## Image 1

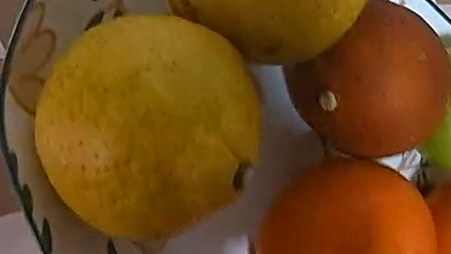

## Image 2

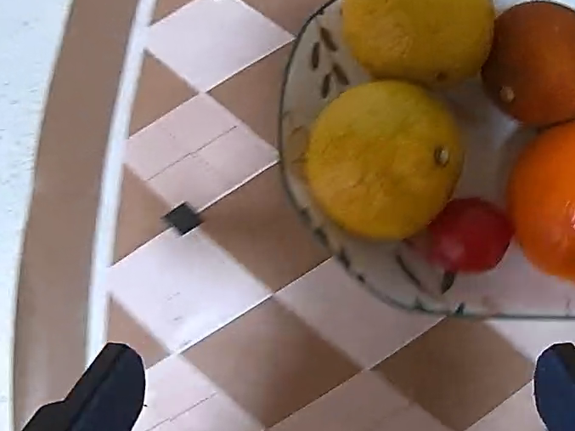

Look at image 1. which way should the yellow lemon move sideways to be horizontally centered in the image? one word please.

right

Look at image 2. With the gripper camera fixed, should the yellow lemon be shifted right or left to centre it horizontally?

left

